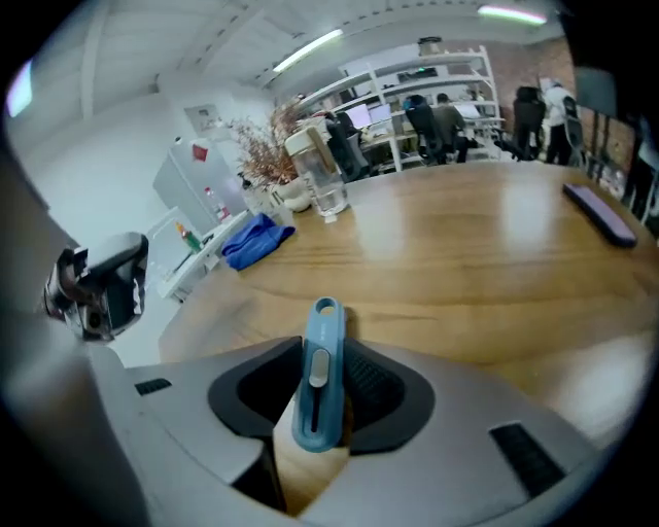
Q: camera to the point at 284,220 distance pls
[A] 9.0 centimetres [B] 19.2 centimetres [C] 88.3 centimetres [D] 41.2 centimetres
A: [D]
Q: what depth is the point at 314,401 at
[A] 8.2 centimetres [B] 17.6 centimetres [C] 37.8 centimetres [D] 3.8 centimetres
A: [A]
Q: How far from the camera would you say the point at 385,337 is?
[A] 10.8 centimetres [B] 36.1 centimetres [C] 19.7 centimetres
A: [A]
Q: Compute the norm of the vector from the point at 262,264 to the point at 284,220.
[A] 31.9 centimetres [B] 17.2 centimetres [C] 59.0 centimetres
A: [B]
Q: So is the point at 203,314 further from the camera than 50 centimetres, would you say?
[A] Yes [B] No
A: [B]
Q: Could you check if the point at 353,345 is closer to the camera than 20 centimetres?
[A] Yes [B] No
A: [A]
